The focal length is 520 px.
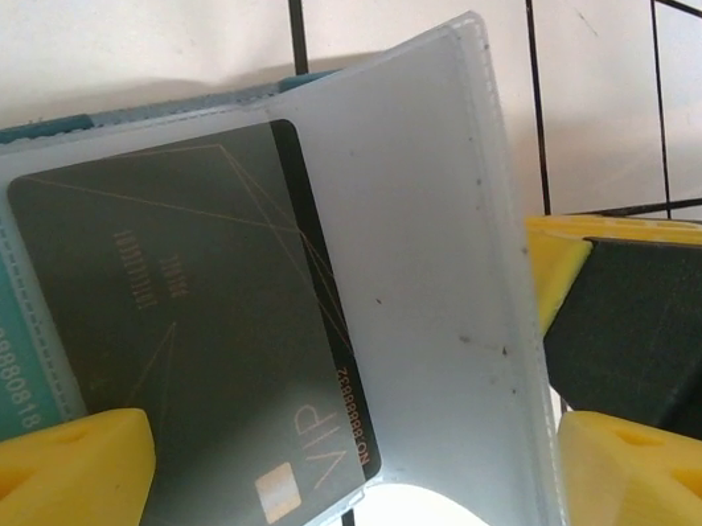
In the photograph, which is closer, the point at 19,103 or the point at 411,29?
the point at 19,103

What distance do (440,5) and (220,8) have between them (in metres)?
0.075

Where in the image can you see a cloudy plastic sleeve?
[442,255]

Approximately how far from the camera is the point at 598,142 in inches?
8.35

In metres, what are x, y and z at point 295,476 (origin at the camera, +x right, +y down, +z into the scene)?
(-0.013, 0.048, 0.119)

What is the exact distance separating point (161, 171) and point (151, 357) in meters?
0.036

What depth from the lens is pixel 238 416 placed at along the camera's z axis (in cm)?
11.0

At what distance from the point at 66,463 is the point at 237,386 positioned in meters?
0.040

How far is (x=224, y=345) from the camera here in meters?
0.108

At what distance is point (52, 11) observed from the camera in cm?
9.7

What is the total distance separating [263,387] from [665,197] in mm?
222

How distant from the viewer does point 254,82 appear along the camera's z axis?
0.399 ft

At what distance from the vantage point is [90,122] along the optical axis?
101mm

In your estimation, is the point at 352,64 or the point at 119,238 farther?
the point at 352,64

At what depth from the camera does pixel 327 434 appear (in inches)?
4.87

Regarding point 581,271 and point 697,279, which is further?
point 581,271

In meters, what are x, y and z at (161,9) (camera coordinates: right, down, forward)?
(-0.040, -0.054, 0.109)

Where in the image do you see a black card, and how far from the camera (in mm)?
(191, 321), 103 mm

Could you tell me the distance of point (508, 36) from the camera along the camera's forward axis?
178 mm
